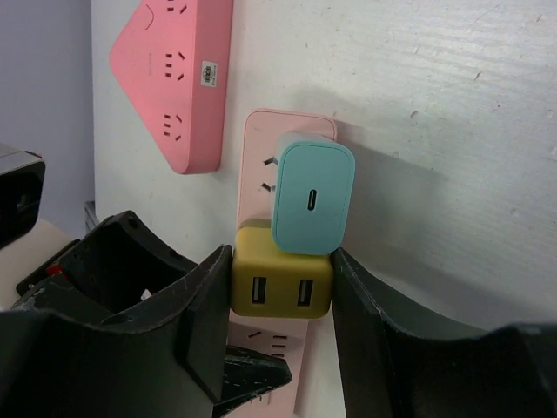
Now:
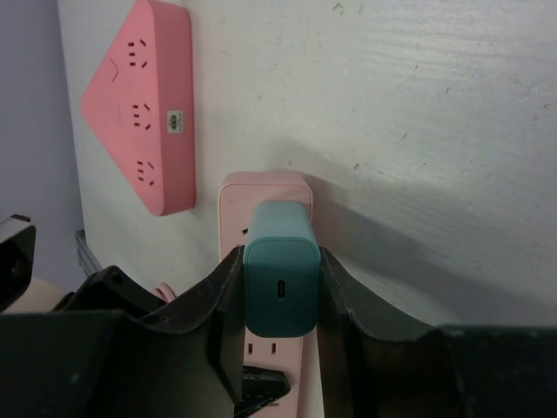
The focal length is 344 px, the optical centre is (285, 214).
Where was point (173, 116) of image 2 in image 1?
[208, 67]
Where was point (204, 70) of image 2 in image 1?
[245, 21]
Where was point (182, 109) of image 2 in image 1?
[217, 62]
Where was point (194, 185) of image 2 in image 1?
[221, 146]
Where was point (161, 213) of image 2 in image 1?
[184, 171]
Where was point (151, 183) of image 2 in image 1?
[177, 138]
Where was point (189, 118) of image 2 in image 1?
[223, 73]
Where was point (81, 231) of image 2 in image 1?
[91, 202]
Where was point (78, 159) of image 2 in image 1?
[95, 127]
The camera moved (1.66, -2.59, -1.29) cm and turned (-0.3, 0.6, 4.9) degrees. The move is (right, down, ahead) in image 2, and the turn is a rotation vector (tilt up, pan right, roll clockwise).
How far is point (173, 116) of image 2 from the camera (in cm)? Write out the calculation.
In image 1: (208, 67)
Lens distortion: small
With the camera's turn undone = (208, 67) rotated by (0.3, -0.6, -4.9) degrees = (192, 72)
Parallax in y = 72 - 116 = -44 px
Pixels from centre = 72 - 214 = -142 px
Depth = (focal length * move down - pixels from centre * move ahead) / parallax = (344 * (-2.59) - (-142) * (-1.29)) / (-44) = (-890.96 - 183.18) / (-44) = -1074.14 / (-44) = 24.4 cm
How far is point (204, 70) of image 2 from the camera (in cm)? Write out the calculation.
In image 1: (245, 21)
Lens distortion: small
With the camera's turn undone = (245, 21) rotated by (0.3, -0.6, -4.9) degrees = (225, 23)
Parallax in y = 23 - 70 = -47 px
Pixels from centre = 23 - 214 = -191 px
Depth = (focal length * move down - pixels from centre * move ahead) / parallax = (344 * (-2.59) - (-191) * (-1.29)) / (-47) = (-890.96 - 246.39) / (-47) = -1137.35 / (-47) = 24.2 cm
